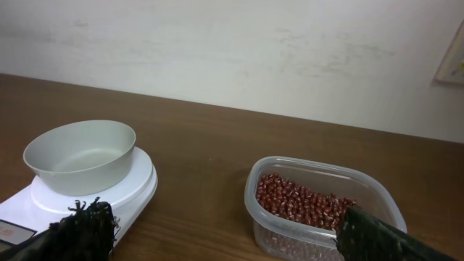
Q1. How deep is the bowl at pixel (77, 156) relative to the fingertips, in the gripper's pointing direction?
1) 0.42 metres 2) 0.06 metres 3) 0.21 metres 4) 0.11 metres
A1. 3

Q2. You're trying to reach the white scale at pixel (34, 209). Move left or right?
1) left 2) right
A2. 1

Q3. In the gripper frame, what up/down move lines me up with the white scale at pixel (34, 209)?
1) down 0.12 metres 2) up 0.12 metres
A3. 1

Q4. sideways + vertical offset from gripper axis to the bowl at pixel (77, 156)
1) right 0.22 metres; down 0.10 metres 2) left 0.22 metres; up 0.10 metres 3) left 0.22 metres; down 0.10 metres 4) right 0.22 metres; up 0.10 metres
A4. 3

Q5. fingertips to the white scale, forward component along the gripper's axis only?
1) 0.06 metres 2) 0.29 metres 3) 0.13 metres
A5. 3

